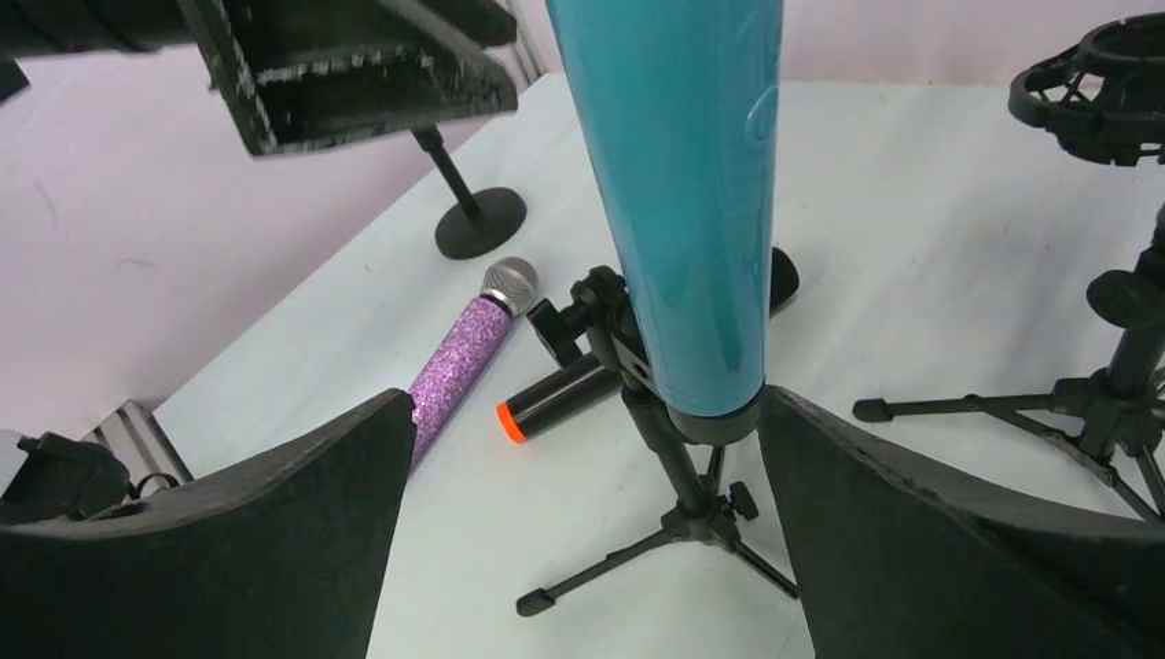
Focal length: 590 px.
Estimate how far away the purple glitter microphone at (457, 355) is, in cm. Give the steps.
Physical size ≈ 4.0 cm
Endpoints: (441, 344), (480, 371)
Size in the image = √((480 − 441)² + (371 − 344)²) = 47 px
Distance = focal length × physical size ÷ size in the image = 590 × 4.0 ÷ 47 = 50.2 cm
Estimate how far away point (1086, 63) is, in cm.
23.5
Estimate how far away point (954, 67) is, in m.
0.57
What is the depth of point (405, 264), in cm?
68.2
